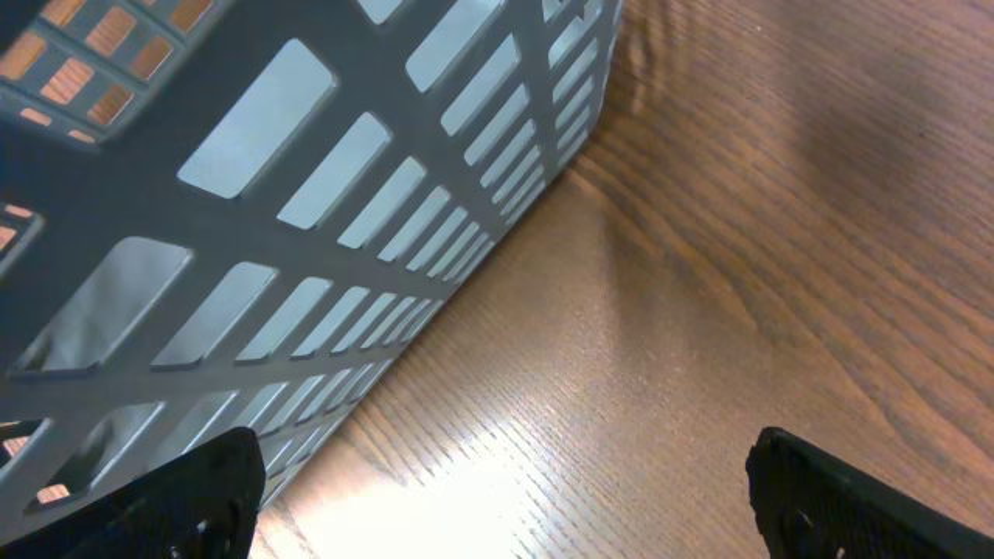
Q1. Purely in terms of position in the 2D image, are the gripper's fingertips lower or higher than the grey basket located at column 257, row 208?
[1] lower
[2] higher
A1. [1] lower

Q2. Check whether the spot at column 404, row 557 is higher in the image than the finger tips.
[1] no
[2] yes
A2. [1] no

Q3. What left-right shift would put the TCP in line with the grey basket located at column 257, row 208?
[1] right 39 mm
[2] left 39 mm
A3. [2] left 39 mm

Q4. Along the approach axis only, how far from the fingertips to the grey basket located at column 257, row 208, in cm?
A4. 0.9 cm

